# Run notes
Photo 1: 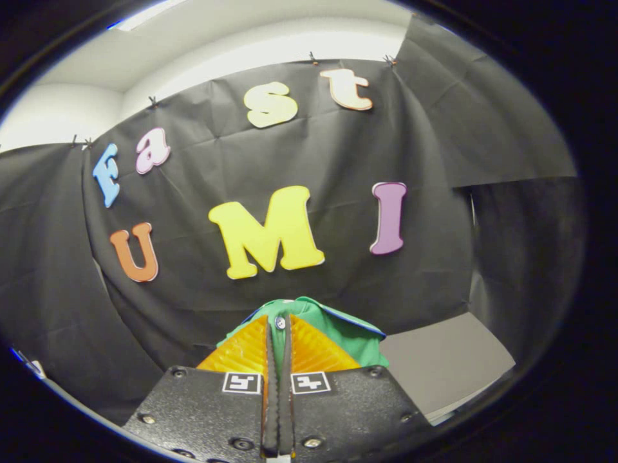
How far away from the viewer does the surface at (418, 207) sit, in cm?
67.6
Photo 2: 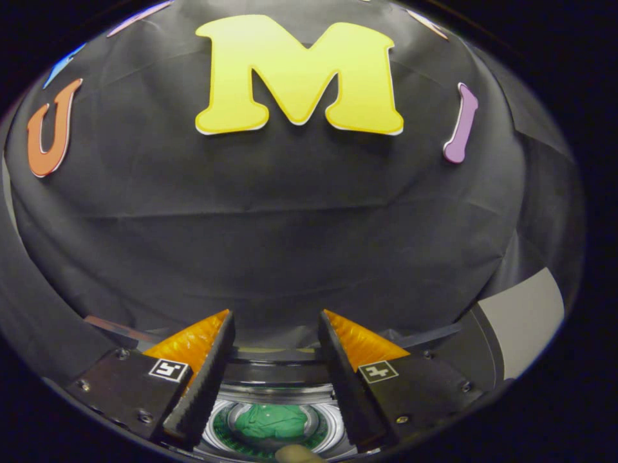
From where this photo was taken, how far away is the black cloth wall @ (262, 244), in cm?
43.4
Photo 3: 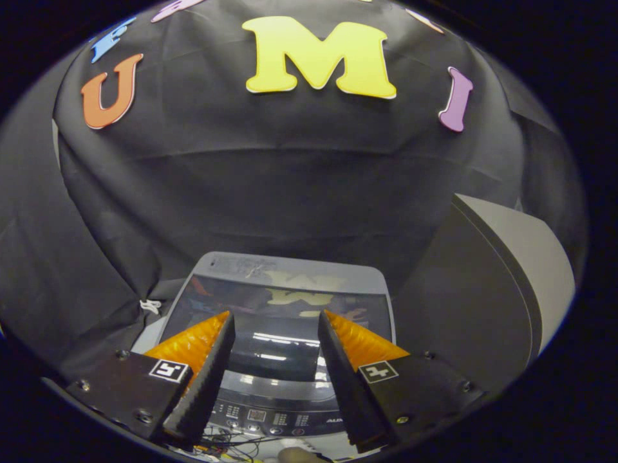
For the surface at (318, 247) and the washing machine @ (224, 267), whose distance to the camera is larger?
surface at (318, 247)
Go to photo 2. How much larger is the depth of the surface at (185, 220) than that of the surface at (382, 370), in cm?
29.9
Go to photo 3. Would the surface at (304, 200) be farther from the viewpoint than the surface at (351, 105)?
Yes
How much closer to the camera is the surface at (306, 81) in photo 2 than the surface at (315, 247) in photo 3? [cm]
45.9
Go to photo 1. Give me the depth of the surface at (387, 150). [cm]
64.3
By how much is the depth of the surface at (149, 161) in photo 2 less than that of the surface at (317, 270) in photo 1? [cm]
43.0
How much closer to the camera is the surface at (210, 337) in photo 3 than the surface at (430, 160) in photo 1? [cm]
52.7
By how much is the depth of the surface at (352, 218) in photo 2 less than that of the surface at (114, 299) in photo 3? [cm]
18.8
